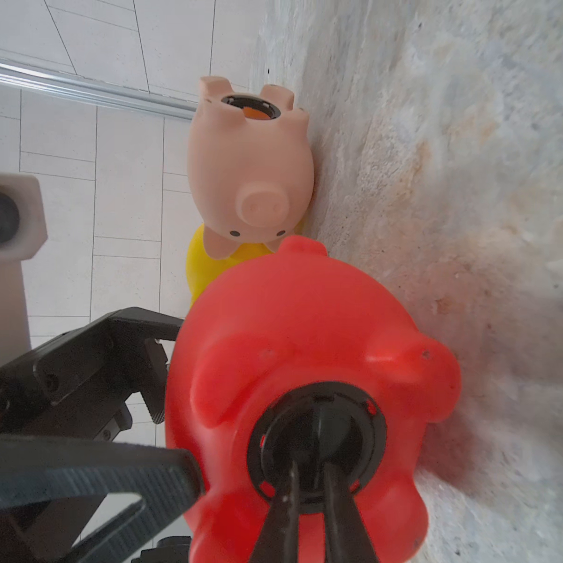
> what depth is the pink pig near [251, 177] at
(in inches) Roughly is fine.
Roughly 9 inches from the viewpoint.
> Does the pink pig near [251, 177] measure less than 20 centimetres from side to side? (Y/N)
Y
